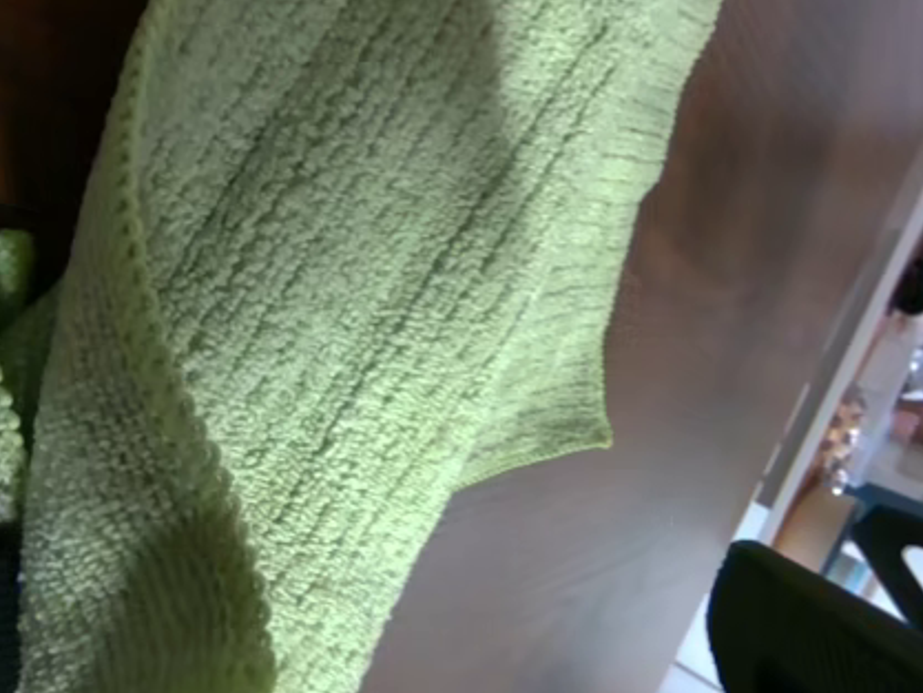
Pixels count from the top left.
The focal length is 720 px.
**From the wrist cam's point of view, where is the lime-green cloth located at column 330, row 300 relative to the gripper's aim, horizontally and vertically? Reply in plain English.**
It needs 0.5 centimeters to the left and 2.1 centimeters up.

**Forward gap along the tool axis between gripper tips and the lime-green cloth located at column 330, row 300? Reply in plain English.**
Roughly 4.2 centimeters.

